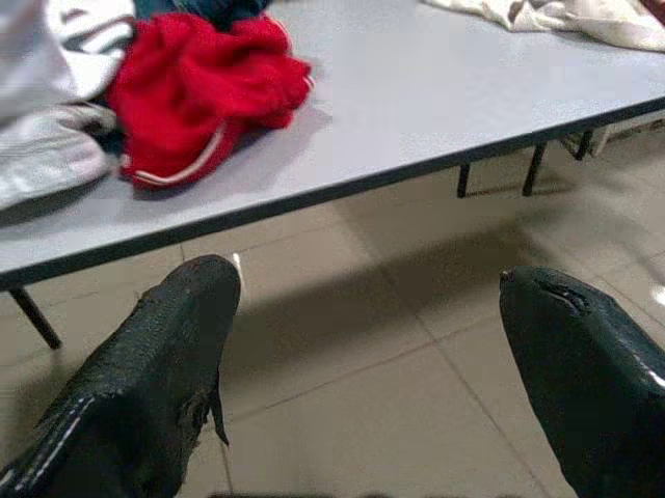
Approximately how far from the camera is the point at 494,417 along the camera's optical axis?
908 millimetres

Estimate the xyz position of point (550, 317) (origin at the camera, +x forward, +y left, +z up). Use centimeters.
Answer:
(7.8, -4.0, -1.2)

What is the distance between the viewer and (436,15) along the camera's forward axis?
0.719 m

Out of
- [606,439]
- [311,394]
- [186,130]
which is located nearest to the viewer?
[606,439]

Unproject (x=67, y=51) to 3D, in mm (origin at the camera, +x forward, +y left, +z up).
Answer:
(311, 202, 151)

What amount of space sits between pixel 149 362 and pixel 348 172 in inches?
10.83

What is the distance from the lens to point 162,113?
0.305 meters

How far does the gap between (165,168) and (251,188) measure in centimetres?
6.1

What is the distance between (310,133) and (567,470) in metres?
0.340

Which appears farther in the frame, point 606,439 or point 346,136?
point 346,136

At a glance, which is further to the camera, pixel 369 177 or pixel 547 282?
pixel 369 177

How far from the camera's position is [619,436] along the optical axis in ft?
0.203

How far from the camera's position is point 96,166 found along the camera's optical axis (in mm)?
289

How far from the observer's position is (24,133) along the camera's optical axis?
26.4 cm

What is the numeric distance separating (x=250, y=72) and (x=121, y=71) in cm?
9.9

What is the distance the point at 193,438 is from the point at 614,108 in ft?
1.586

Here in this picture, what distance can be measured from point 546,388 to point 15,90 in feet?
1.113

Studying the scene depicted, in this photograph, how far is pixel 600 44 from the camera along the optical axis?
0.571 metres

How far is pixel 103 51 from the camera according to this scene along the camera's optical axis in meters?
0.328

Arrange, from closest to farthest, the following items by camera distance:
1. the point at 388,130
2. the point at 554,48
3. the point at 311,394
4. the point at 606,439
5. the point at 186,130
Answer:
the point at 606,439 < the point at 186,130 < the point at 388,130 < the point at 554,48 < the point at 311,394

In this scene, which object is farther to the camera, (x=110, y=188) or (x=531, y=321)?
(x=110, y=188)

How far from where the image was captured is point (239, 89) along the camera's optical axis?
1.022ft

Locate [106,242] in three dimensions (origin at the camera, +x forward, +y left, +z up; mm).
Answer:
(260, 143, 6)
